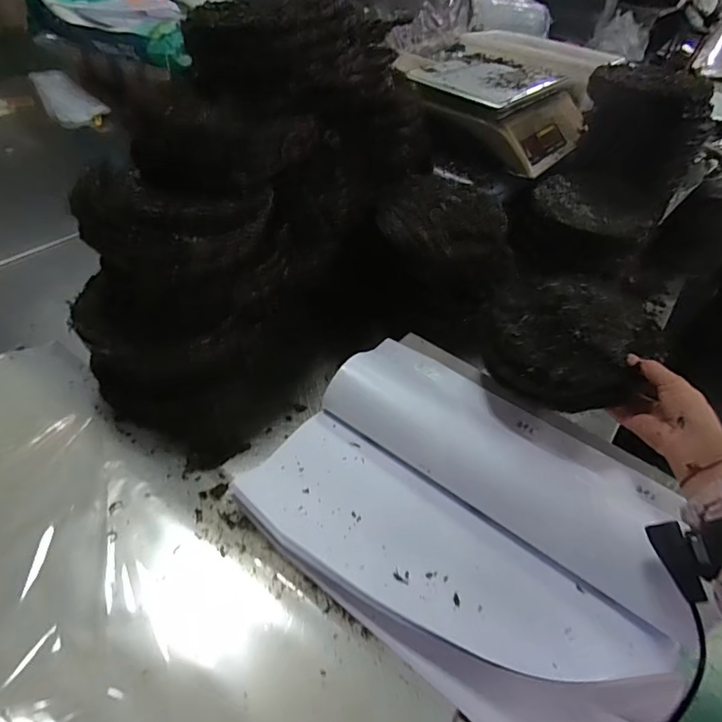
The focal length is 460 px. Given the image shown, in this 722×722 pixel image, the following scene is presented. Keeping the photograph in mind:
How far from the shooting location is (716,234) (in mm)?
1146

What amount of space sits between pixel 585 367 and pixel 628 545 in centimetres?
20.0

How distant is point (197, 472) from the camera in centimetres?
57.1

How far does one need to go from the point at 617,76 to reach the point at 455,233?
0.579m

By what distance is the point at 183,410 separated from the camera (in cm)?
58.2

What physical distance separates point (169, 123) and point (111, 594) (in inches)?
19.60

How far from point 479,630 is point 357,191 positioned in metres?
0.602

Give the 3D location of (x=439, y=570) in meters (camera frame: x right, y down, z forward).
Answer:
(0.086, 0.230, 0.505)

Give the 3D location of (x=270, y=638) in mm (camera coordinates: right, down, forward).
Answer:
(-85, 262, 434)

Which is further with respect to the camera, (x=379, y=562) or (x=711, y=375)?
(x=711, y=375)

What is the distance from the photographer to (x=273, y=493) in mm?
528

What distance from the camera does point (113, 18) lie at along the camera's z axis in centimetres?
128.2

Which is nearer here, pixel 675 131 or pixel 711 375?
pixel 675 131

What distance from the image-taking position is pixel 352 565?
1.584 ft

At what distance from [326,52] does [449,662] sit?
26.07 inches

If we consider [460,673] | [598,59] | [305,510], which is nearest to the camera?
[460,673]

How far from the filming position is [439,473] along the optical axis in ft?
1.902

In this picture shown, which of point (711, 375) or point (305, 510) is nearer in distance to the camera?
point (305, 510)

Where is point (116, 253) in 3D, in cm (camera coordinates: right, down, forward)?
(-25.1, -11.1, 47.4)

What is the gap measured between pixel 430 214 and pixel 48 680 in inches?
27.96

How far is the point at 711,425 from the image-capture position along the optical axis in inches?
18.21

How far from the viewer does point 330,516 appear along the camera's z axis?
0.527 m

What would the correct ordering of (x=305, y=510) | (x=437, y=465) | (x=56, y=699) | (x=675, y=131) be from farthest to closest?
(x=675, y=131) → (x=437, y=465) → (x=305, y=510) → (x=56, y=699)
